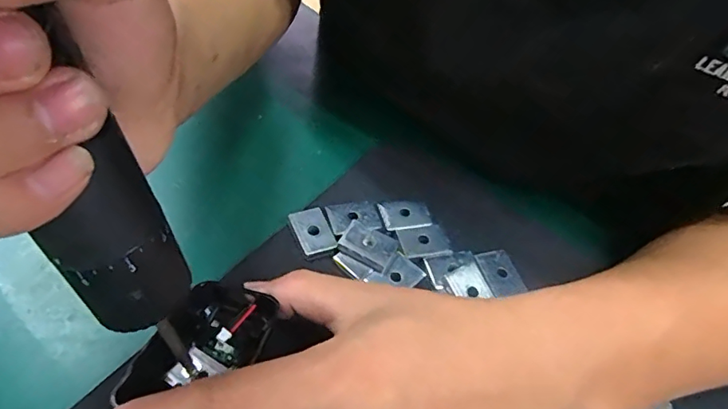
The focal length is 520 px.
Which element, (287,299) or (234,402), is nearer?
(234,402)

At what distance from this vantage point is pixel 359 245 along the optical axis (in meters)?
0.27

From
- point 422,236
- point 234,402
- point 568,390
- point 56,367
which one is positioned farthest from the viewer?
point 422,236

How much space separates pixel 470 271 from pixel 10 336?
22.4 cm

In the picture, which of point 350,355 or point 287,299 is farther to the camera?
point 287,299

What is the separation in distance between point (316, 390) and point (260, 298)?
0.239ft

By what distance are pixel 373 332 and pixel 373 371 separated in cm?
1.9

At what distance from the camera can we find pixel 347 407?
160mm

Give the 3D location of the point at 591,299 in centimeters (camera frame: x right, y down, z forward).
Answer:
(8.6, 3.7, 20.7)

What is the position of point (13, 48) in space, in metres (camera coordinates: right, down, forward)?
(-0.067, -0.030, 0.095)

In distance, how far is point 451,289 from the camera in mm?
270

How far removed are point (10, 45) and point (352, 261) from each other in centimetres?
19.6

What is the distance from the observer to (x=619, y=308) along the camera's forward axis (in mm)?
205

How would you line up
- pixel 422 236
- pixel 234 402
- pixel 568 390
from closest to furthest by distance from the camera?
1. pixel 234 402
2. pixel 568 390
3. pixel 422 236

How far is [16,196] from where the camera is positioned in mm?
108

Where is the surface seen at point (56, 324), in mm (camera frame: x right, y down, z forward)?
(-145, 56, 229)

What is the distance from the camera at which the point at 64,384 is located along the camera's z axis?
210 millimetres

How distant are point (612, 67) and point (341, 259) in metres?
0.15

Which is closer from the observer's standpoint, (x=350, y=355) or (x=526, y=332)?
(x=350, y=355)

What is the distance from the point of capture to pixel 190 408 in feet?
0.52

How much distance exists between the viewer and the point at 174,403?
0.524ft

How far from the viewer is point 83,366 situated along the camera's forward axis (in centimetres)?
21.7

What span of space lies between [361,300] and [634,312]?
0.10 metres
